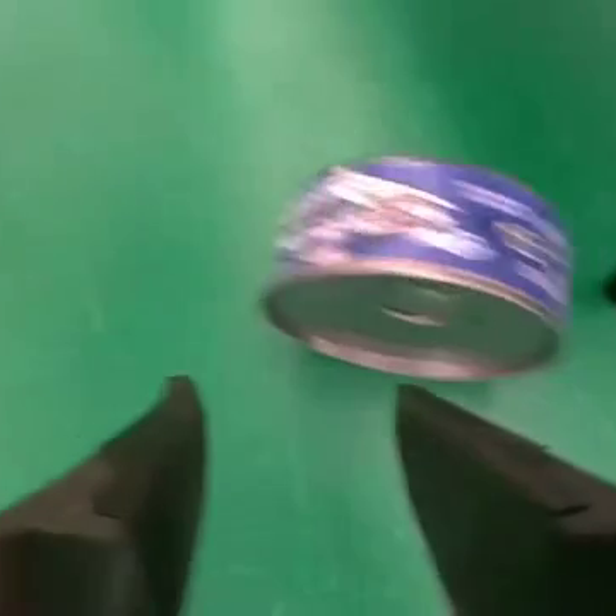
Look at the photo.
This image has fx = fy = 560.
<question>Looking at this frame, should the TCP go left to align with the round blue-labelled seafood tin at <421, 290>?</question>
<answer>No.</answer>
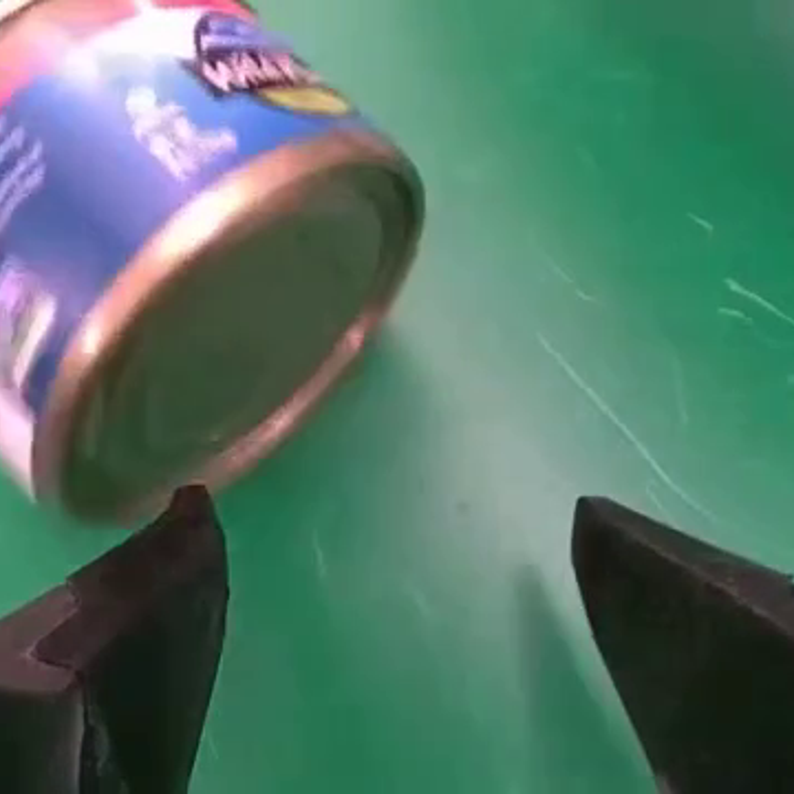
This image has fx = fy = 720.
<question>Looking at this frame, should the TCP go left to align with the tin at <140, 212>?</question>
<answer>Yes.</answer>
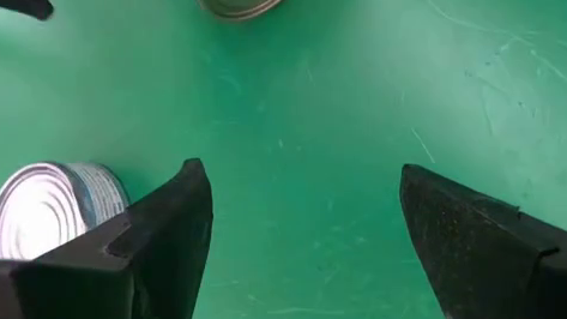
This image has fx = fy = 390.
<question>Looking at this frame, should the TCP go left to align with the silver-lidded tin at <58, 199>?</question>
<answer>Yes.</answer>
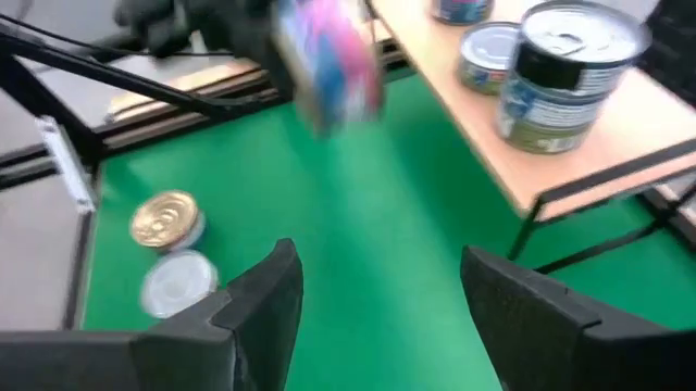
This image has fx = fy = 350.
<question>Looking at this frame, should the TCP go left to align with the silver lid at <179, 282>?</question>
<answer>Yes.</answer>
